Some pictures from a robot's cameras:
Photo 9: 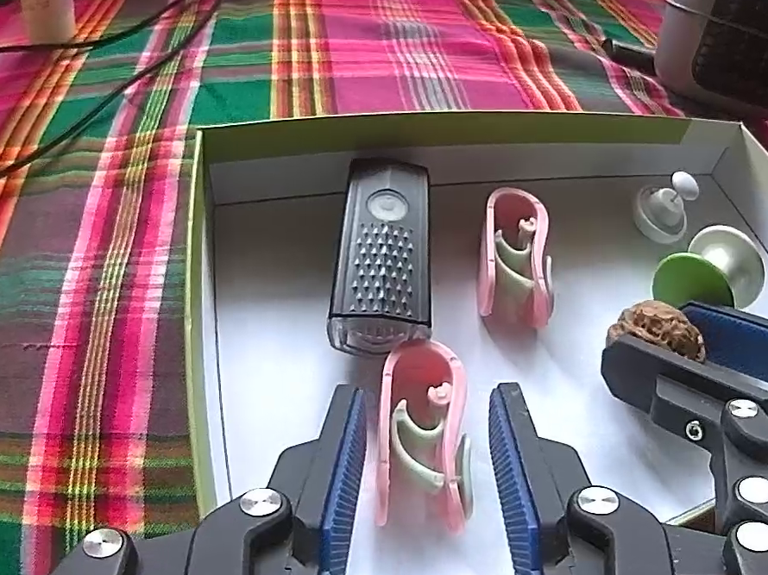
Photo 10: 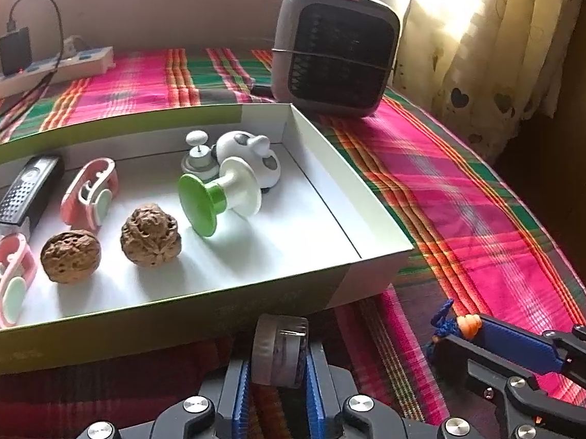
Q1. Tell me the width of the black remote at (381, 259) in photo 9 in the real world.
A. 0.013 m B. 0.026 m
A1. B.

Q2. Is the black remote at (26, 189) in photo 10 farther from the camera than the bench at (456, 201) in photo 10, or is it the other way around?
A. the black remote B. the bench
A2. B.

